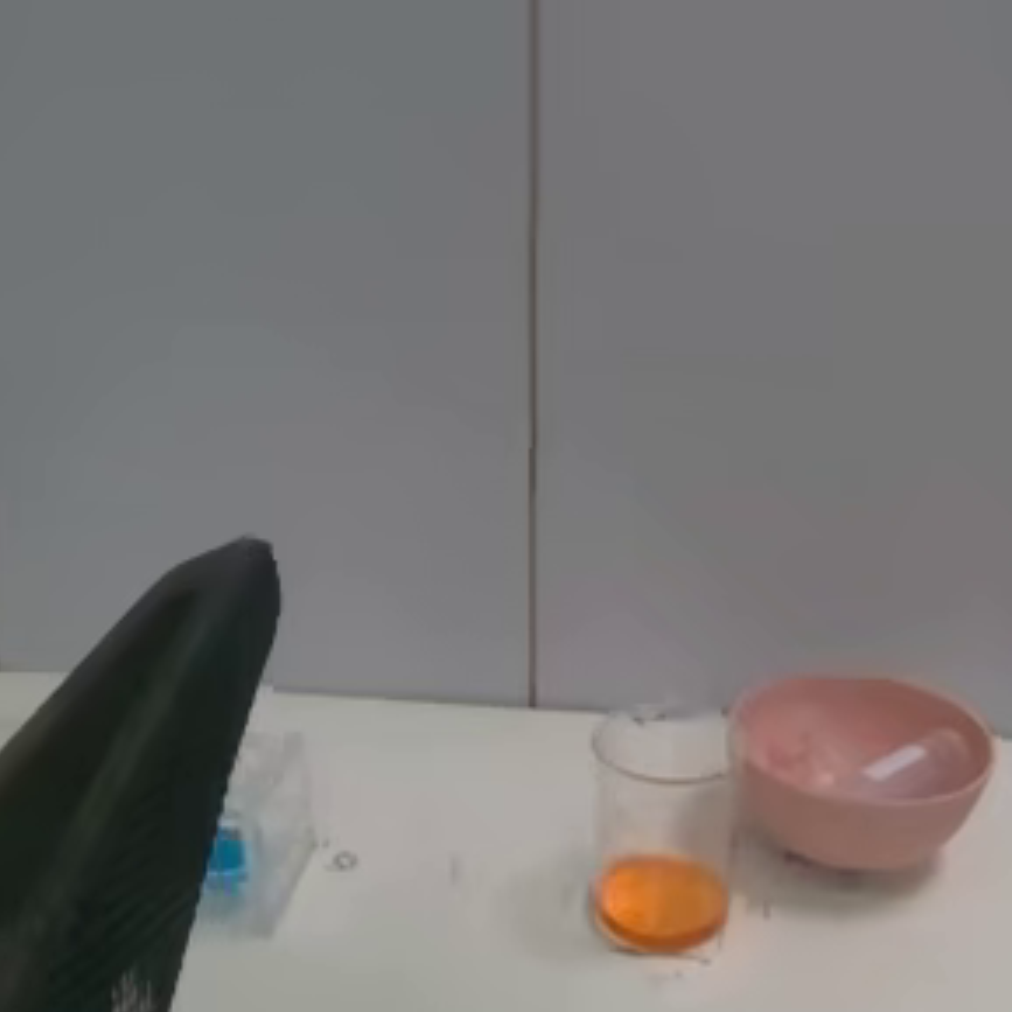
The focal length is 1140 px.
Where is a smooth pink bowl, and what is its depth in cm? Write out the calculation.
Location: (807, 719)
Endpoints: (735, 768), (987, 781)
Size in the image = √((987 − 735)² + (781 − 768)²) = 252 px
True size ≈ 14.7 cm
Depth = focal length × true size / size in the image = 1140 × 14.7 / 252 = 66.5 cm
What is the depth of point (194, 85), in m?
0.65
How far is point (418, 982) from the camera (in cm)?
56.3
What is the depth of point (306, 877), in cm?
63.6
